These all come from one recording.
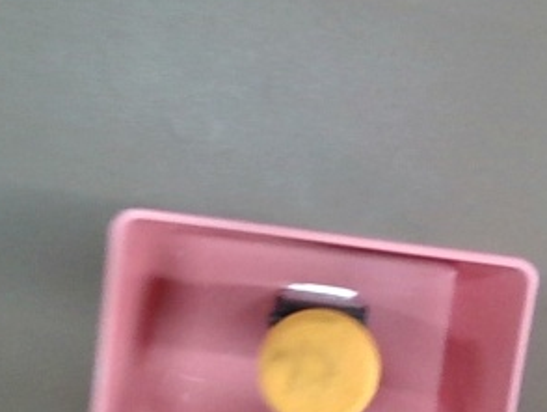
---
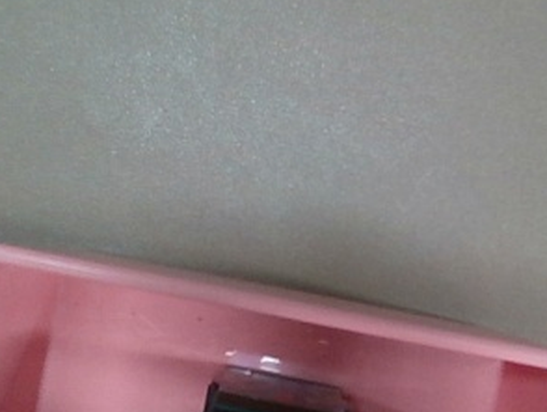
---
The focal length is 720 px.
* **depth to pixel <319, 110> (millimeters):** 201
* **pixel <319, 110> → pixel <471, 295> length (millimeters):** 68
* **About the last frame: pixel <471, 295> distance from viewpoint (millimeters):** 202
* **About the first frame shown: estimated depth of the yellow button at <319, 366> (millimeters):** 229
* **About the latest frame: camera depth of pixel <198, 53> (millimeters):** 202
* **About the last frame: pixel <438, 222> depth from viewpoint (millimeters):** 201
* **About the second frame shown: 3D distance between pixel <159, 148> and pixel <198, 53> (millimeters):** 28
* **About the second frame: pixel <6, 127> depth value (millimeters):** 204
